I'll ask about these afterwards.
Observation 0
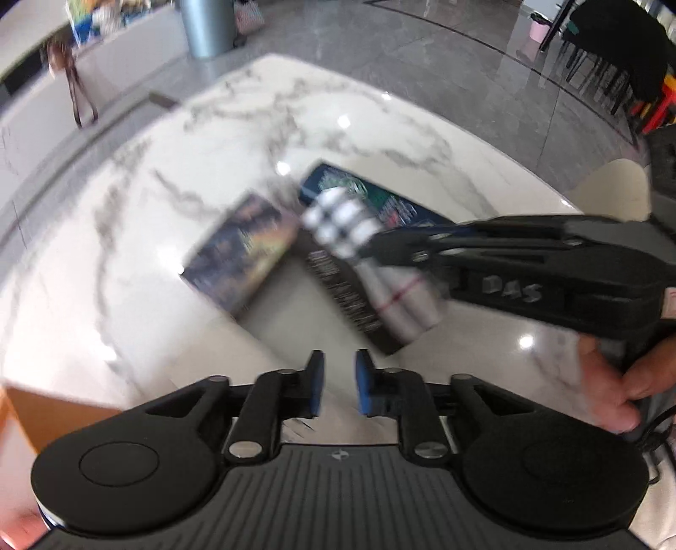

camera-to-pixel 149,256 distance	22 centimetres.
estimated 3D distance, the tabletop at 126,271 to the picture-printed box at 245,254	11 centimetres.
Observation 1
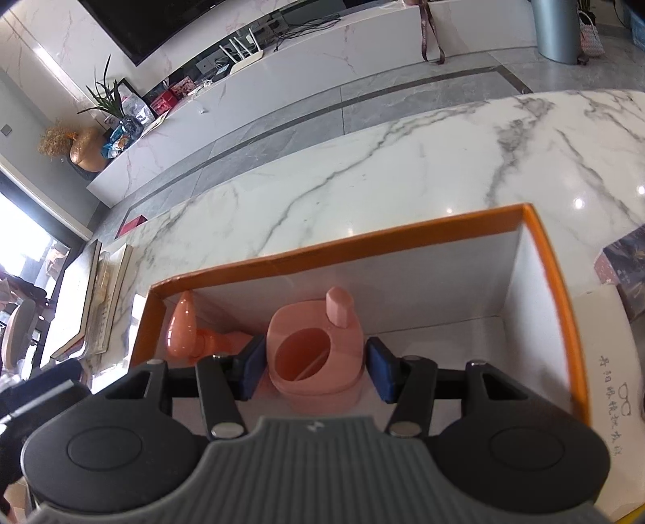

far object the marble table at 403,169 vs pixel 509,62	Pixel 509,62.
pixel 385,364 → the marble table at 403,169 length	24 centimetres.
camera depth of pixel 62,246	185 centimetres.
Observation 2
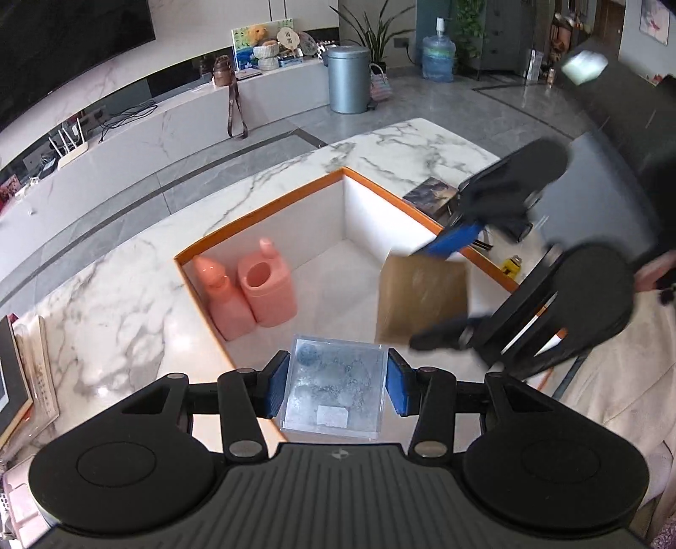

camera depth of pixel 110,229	110 centimetres.
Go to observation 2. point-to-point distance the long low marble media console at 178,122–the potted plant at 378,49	133 centimetres.
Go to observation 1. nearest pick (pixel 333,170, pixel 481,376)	Pixel 481,376.
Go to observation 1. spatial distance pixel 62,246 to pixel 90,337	236 centimetres.
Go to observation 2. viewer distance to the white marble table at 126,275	40 centimetres.
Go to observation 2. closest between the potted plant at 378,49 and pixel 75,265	Pixel 75,265.
